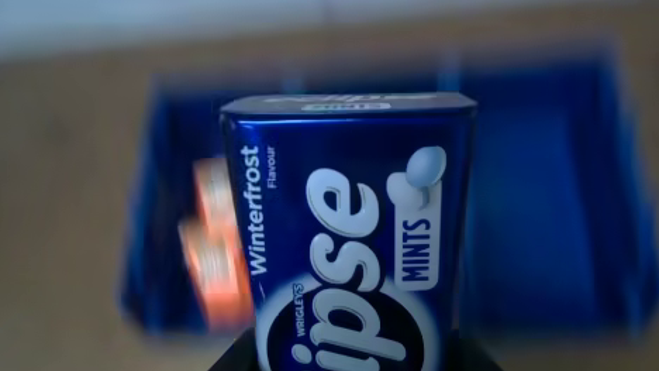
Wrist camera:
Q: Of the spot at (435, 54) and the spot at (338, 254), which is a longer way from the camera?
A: spot at (435, 54)
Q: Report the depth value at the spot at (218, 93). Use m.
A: 0.327
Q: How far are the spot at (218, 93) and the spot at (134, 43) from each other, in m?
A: 0.171
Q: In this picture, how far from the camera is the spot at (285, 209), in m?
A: 0.064
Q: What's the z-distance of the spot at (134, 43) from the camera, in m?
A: 0.444
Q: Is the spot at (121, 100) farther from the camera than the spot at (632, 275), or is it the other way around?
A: spot at (121, 100)
